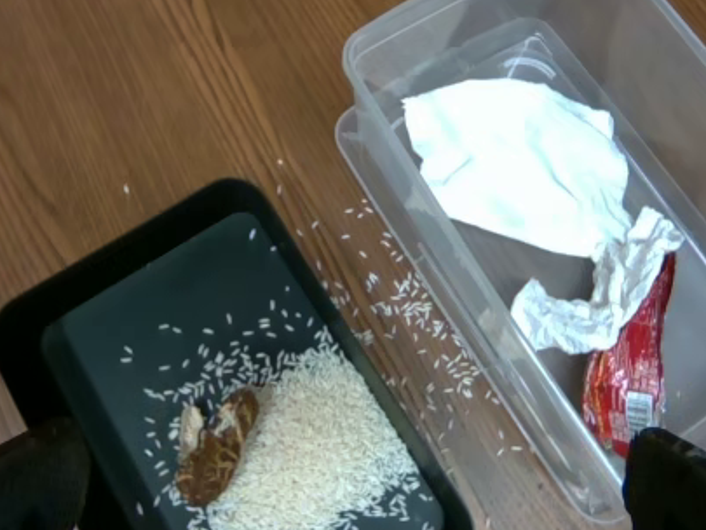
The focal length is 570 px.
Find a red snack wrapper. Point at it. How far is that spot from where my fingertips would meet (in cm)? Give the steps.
Where the fingertips would meet: pixel (353, 451), depth ≈ 9.5 cm
Red snack wrapper: pixel (623, 396), depth ≈ 34.3 cm
Ahead = object depth − fingertip depth = 34.3 − 9.5 = 24.8 cm
Right of the fingertips ≈ 16.2 cm
Down from the fingertips ≈ 5.5 cm
Total distance = √(ahead² + right² + down²) = √(24.8² + 16.2² + 5.5²) = 30.1 cm
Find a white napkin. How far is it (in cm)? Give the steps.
Pixel: (525, 164)
Edges: (475, 80), (626, 321)
Span in pixels = √((626 − 475)² + (321 − 80)²) = 284 px
Physical span ≈ 19.4 cm
Distance from the camera = focal length × physical span ÷ span in pixels = 570 × 19.4 ÷ 284 = 38.9 cm
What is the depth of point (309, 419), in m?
0.36
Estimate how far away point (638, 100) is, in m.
0.39
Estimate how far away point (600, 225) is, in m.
0.38
